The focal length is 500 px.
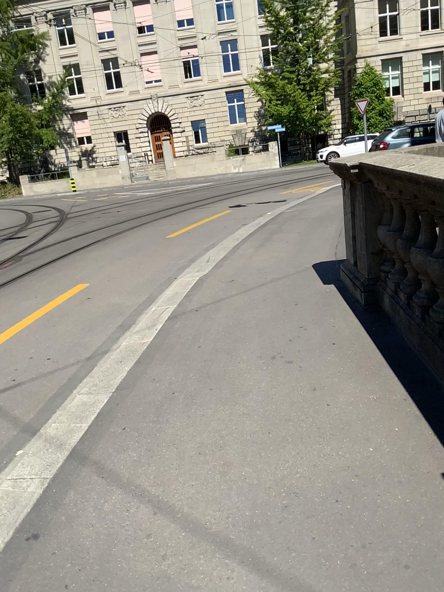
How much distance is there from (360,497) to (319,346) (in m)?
1.44

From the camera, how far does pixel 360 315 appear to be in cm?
367

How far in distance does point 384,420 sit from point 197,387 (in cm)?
107

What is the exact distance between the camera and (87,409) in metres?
2.84

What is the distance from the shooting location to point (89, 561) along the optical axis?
69.8 inches

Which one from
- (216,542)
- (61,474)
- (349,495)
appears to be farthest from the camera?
(61,474)

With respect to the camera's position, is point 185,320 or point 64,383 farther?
point 185,320

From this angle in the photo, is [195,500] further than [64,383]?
No

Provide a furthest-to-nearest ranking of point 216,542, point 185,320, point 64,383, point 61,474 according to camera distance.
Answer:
point 185,320
point 64,383
point 61,474
point 216,542

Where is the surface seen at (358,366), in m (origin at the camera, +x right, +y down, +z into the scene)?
(0.79, 0.41, 2.89)

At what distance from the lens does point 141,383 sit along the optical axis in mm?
3044

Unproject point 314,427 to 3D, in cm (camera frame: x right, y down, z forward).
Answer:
(43, 62, 234)

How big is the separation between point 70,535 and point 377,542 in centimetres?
113

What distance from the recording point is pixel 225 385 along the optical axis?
9.43 ft

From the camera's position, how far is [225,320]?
3859mm

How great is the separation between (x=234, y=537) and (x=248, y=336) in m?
1.84

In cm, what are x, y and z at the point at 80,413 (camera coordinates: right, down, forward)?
(-79, 66, 279)

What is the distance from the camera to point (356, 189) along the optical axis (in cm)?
360

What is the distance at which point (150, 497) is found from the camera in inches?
80.4

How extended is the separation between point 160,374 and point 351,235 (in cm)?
185

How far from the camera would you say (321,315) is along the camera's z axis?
374cm

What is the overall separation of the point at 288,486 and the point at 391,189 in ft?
6.01
